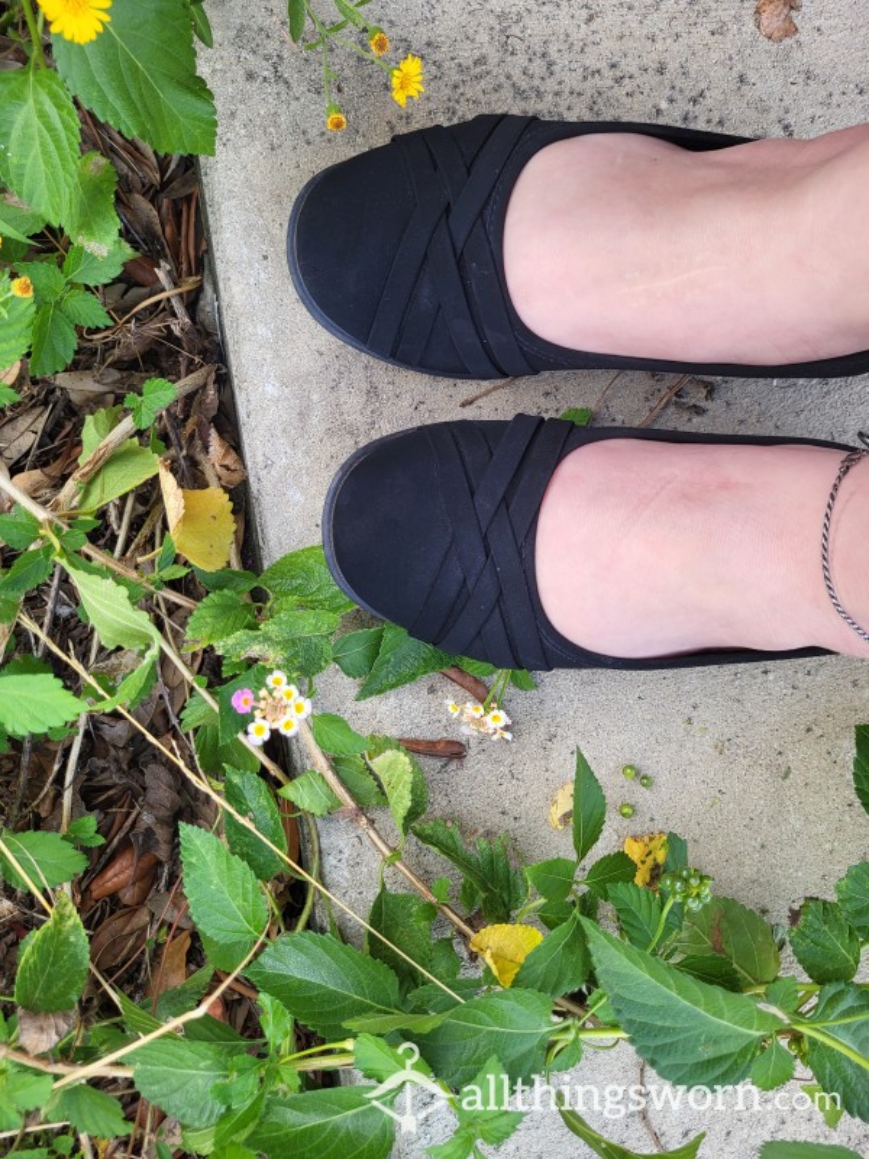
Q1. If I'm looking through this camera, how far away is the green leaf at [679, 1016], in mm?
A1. Approximately 456mm.

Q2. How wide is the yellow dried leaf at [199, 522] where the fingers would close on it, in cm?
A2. Approximately 2.8cm.

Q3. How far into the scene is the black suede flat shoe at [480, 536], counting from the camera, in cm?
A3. Somewhere near 58.1cm.

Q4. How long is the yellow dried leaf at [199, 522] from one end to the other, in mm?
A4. About 50mm, I think.

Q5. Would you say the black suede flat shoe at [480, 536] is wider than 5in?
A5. No.

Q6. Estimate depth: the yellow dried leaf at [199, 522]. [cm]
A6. 58.5cm.

